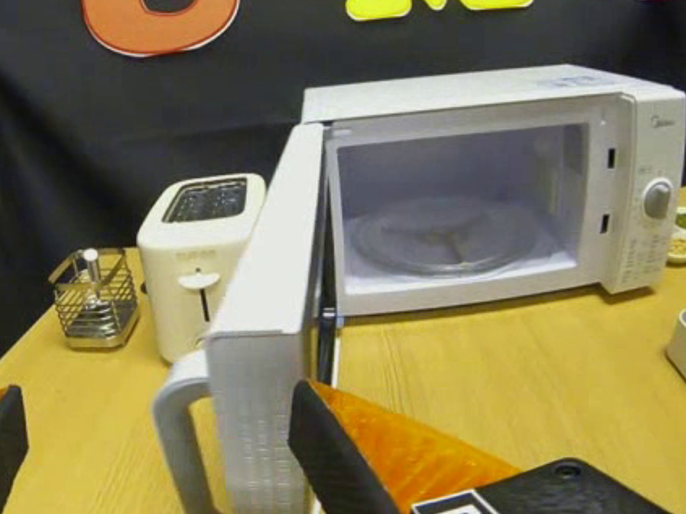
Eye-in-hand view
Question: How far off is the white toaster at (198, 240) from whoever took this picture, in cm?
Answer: 41 cm

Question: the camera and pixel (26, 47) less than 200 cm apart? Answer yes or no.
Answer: Yes

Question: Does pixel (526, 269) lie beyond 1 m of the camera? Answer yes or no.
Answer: No

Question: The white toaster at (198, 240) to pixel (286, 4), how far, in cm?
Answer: 51 cm

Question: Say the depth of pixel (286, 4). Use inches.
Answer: 28 in

